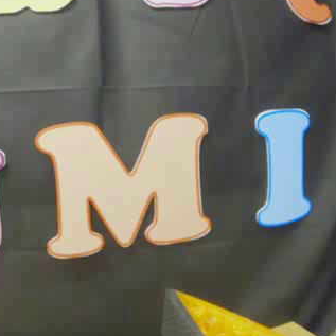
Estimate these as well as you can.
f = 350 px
- the spot at (222, 300) minus the spot at (22, 7) depth: 174 mm
- the spot at (335, 214) minus the spot at (193, 219) depth: 116 mm
- camera depth of the spot at (224, 195): 779 mm
- camera depth of the spot at (238, 24): 770 mm
- range to the spot at (2, 308): 655 mm
- the spot at (335, 214) to the spot at (22, 7) dist: 974 mm
